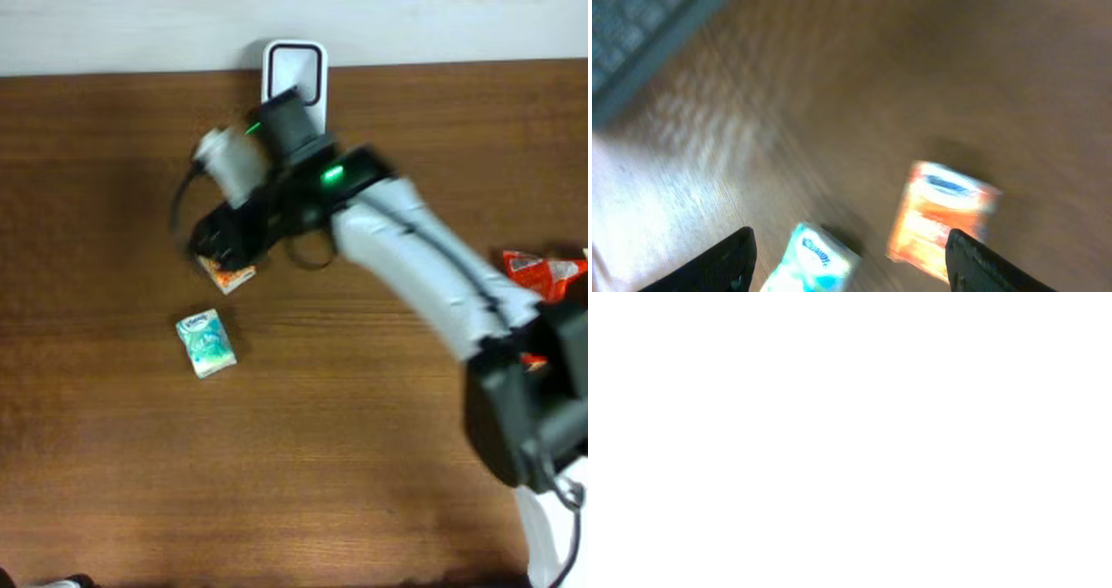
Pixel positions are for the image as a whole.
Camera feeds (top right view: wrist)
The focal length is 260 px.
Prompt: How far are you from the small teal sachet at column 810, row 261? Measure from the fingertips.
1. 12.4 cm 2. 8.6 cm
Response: 1.

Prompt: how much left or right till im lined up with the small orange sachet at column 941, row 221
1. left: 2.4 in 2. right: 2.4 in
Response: 2.

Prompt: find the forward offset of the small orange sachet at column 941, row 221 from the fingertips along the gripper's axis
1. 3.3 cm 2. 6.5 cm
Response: 2.

